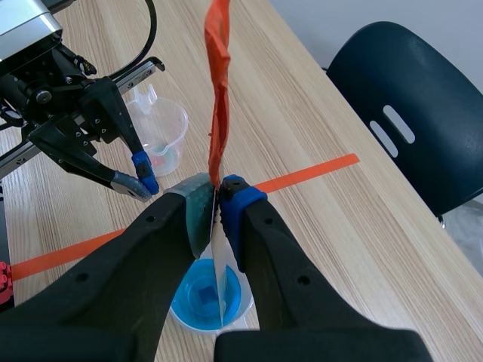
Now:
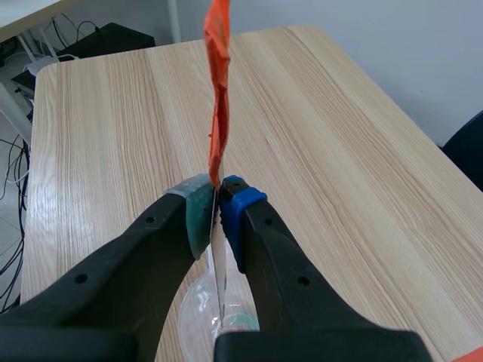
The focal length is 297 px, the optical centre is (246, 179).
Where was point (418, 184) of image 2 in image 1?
[294, 80]
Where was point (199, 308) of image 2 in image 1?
hidden
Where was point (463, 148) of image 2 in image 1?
[339, 67]
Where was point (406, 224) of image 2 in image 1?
[281, 103]
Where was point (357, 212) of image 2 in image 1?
[248, 95]
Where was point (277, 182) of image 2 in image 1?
[193, 74]
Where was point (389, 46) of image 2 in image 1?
out of view
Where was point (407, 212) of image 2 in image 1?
[283, 96]
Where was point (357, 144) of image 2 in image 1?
[255, 53]
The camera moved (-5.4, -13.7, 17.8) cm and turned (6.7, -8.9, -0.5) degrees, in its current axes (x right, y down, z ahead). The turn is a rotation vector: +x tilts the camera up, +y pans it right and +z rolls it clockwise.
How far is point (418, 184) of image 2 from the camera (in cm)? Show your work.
Same point in image 1: (294, 80)
Lens distortion: small
Corrected for the turn = (294, 80) rotated by (-6.7, 8.9, 0.5) degrees = (341, 115)
Disparity in x = 341 - 418 = -77 px
Pixels from centre = 341 - 246 = 95 px
Depth = (focal length * move right - pixels from centre * move ahead) / disparity = (297 * (-5.4) - 95 * 17.8) / (-77) = (-1603.8 - 1691) / (-77) = -3294.8 / (-77) = 42.8 cm
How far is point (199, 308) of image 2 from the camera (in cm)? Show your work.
Same point in image 1: hidden, so can't triangulate
Depth by eye ≈ 31.3 cm
